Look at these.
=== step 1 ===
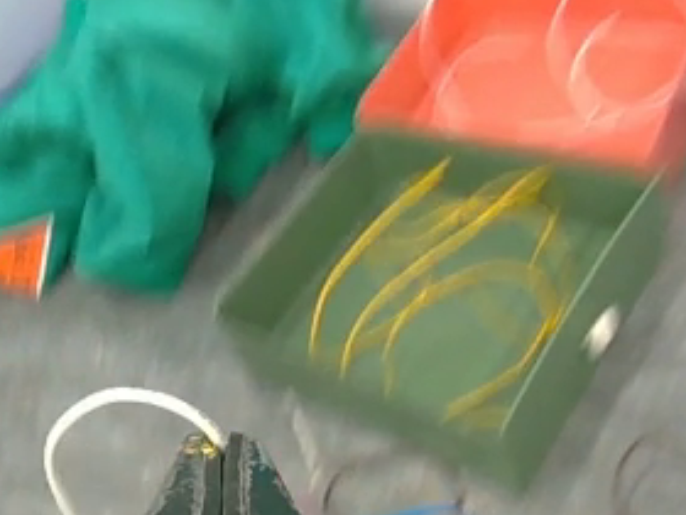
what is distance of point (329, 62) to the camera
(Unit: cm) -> Around 67.7 centimeters
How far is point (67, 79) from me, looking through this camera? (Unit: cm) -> Around 62.4 centimeters
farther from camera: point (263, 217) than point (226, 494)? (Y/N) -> Y
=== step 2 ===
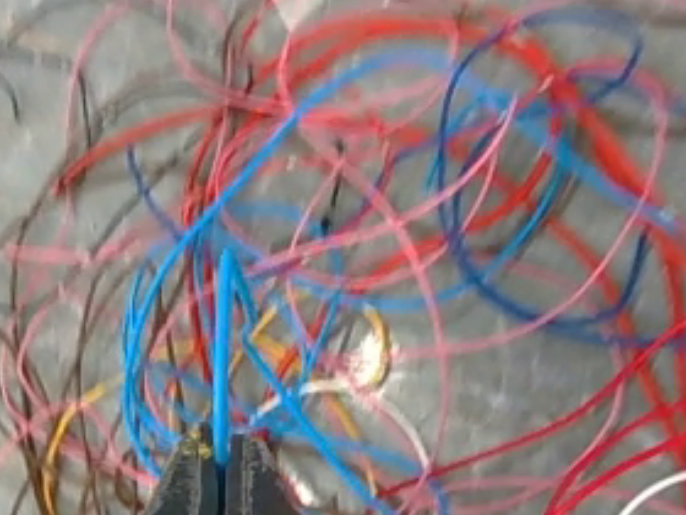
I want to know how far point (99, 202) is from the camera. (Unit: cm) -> Around 35.1 centimeters
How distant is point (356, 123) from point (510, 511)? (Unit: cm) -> Around 13.6 centimeters
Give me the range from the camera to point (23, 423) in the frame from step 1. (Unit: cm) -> Around 62.2 centimeters
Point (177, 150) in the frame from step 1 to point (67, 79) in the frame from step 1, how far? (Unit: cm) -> Around 8.6 centimeters
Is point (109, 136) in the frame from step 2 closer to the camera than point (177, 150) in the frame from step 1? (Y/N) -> Y
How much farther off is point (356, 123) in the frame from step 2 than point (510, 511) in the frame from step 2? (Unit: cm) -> Around 4.5 centimeters
